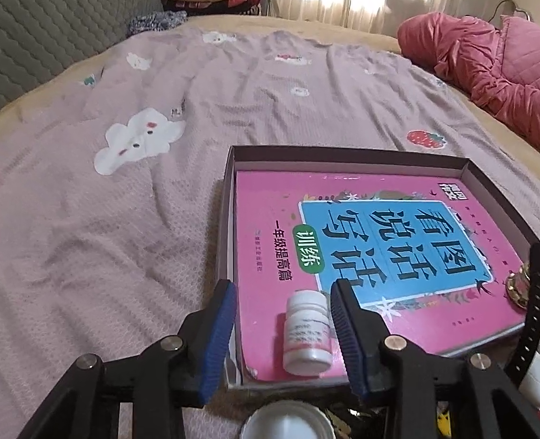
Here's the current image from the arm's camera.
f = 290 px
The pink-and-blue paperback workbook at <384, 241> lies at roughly 239mm from the camera.
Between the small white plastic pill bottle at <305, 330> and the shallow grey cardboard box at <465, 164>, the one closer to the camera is the small white plastic pill bottle.
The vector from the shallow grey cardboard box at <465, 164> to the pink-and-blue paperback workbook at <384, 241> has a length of 198mm.
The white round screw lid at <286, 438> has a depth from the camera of 128mm.
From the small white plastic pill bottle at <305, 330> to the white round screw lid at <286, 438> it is 65mm.
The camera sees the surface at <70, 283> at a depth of 188mm.
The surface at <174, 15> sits 1145mm from the camera.
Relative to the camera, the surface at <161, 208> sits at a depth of 251mm.
